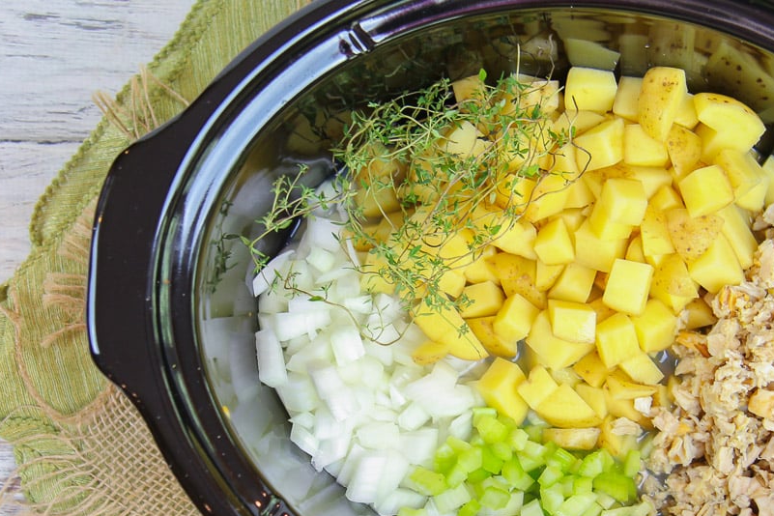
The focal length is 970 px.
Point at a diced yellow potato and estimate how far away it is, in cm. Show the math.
Location: (661, 100)
Opposite edges: (651, 136), (669, 67)
Apparent span = √((669 - 651)² + (136 - 67)²) = 71 px
Actual span ≈ 2.3 cm
Distance from the camera = focal length × actual span / apparent span = 970 × 2.3 / 71 = 31.4 cm
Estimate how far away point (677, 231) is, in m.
0.32
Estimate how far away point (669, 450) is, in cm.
33.6
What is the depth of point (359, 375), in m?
0.33
